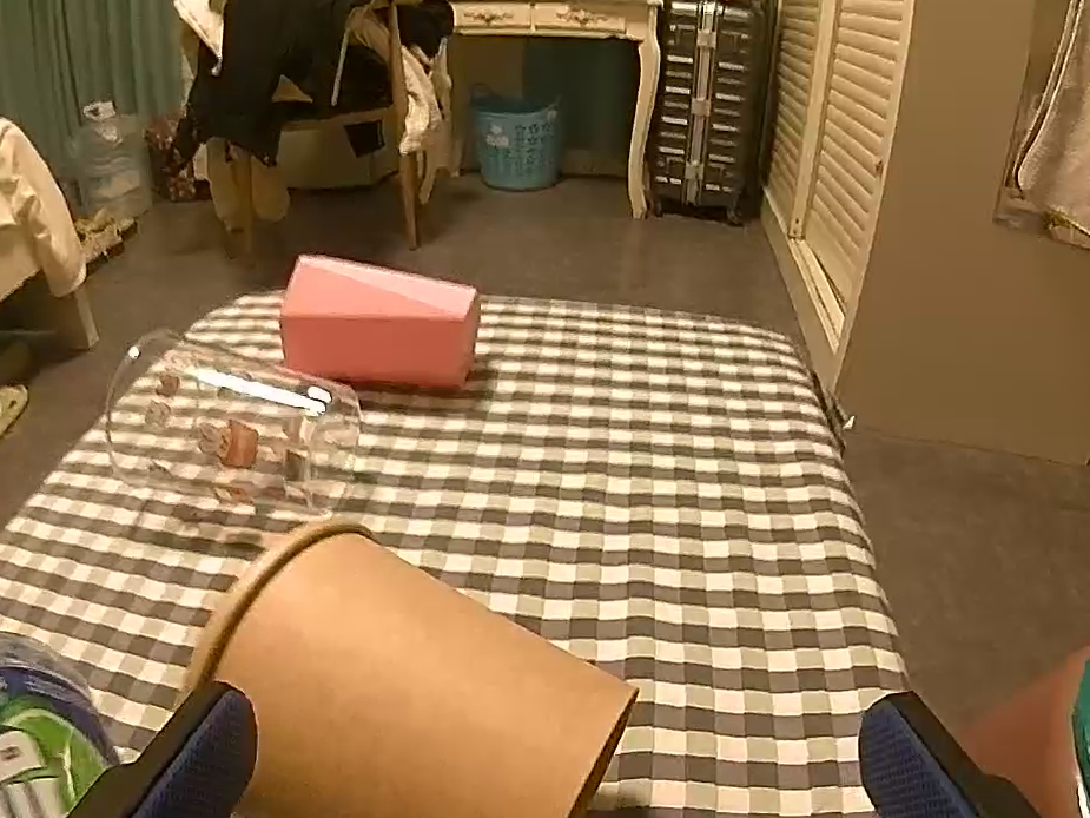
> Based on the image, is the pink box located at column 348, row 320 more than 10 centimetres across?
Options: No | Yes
No
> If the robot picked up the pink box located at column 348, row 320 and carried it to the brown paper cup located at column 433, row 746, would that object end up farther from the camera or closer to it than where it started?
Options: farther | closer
closer
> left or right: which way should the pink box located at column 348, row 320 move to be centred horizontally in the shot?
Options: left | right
right
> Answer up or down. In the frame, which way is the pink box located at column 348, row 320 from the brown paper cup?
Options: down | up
up
